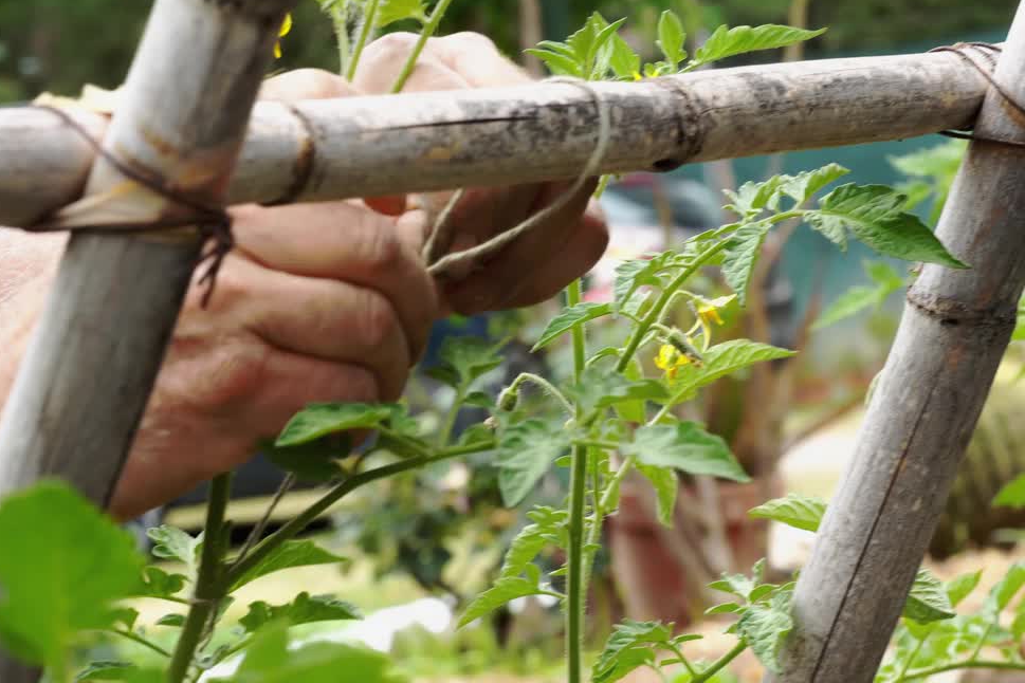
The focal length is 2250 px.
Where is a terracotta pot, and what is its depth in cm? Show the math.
Location: (662, 558)
Opposite edges: (617, 583), (772, 496)
Size in pixels = sqrt((772 - 617)^2 + (583 - 496)^2) = 178 px
Actual size ≈ 26.4 cm
Distance from the camera = focal length * actual size / size in pixels = 2250 * 26.4 / 178 = 333.7 cm
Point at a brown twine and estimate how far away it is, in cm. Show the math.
Location: (156, 185)
Opposite edges: (42, 109), (223, 255)
Size in pixels = sqrt((223 - 42)^2 + (255 - 109)^2) = 233 px
Actual size ≈ 8.2 cm
Distance from the camera = focal length * actual size / size in pixels = 2250 * 8.2 / 233 = 79.2 cm
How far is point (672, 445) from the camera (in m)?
0.819
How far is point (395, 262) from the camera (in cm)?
91.4
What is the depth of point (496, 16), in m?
4.043
